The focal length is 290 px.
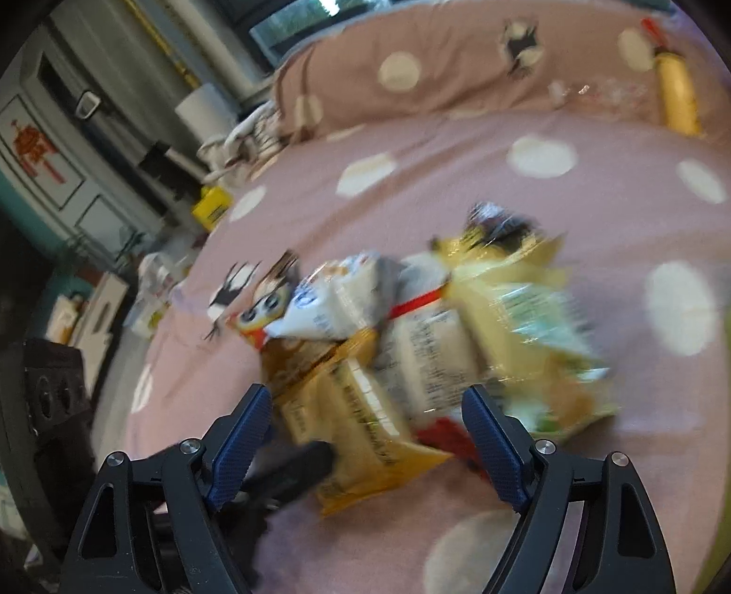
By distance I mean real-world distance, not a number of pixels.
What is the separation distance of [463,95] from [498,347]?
42.0 cm

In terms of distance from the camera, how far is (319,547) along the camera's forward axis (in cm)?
12.0

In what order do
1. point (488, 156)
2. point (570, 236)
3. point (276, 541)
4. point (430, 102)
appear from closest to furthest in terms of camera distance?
point (276, 541) < point (570, 236) < point (488, 156) < point (430, 102)

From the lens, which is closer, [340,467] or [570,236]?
[340,467]

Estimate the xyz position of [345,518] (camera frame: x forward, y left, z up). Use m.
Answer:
(0.127, 0.012, -0.123)

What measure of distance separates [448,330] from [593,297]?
0.316 ft

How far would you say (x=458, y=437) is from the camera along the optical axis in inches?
4.69

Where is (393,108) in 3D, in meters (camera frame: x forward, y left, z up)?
(0.408, -0.047, 0.315)

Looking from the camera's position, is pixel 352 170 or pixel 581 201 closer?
pixel 581 201

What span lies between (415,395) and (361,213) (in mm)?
180

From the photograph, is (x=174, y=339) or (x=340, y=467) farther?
(x=174, y=339)

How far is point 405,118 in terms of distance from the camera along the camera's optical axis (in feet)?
1.242

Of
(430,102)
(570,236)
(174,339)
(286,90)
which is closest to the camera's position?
(570,236)

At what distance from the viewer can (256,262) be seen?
0.978 ft

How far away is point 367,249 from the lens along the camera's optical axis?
238 mm

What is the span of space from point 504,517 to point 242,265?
0.326 m

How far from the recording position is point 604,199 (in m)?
0.165

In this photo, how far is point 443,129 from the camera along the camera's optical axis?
0.305m

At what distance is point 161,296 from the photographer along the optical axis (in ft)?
2.196

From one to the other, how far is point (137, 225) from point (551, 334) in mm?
2504

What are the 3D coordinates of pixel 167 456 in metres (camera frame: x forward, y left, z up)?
(0.059, 0.057, -0.045)

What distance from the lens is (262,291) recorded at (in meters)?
0.188

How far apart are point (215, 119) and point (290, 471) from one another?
3.591 feet
